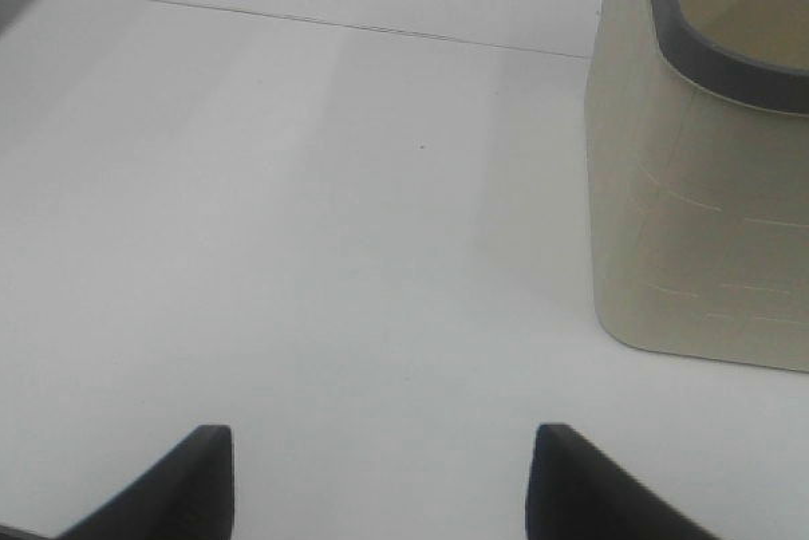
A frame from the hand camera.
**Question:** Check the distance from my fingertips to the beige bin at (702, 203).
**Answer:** 281 millimeters

